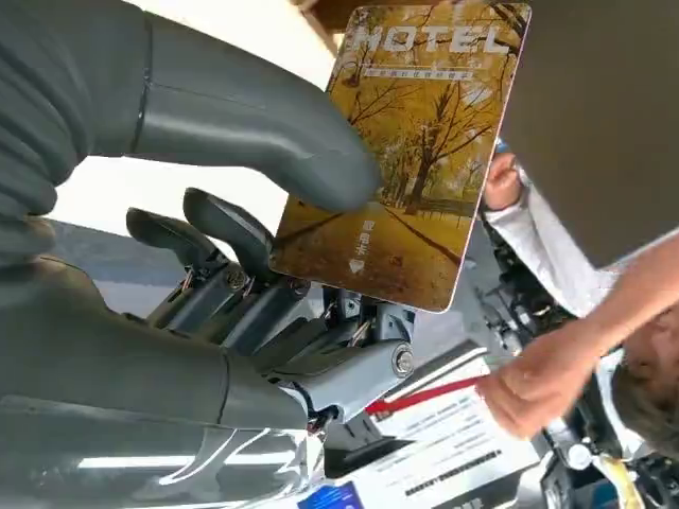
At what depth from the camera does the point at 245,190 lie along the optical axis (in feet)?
1.524

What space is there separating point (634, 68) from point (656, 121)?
0.042 m

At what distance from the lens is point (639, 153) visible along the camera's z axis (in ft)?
0.821

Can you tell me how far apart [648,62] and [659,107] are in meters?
0.035

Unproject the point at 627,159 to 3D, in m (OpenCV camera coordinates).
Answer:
(0.166, -0.055, 0.253)

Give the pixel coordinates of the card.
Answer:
(403, 148)

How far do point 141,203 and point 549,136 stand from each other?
13.06 inches

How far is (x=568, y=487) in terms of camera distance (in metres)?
3.934

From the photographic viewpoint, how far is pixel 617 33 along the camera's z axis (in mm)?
284

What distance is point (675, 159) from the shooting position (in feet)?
0.779

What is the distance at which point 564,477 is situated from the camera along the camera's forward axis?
3926 mm

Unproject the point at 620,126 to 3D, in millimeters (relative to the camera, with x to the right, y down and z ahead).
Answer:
(167, -77, 262)

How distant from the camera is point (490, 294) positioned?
196.0 centimetres

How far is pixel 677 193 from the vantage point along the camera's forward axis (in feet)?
0.758
